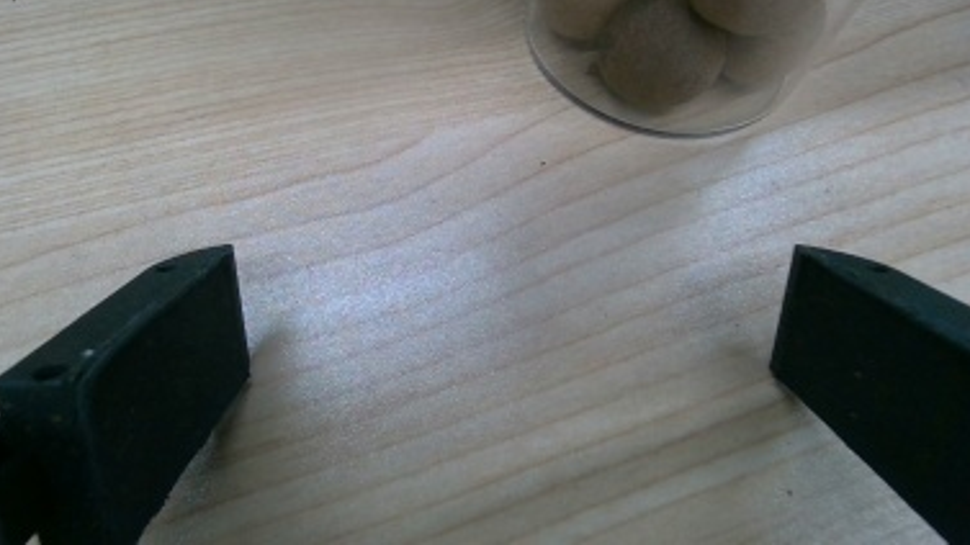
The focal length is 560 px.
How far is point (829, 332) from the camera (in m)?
0.08
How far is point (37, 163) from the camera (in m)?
0.12
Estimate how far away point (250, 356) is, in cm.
9.9
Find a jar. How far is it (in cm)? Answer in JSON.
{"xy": [685, 16], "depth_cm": 9.4}
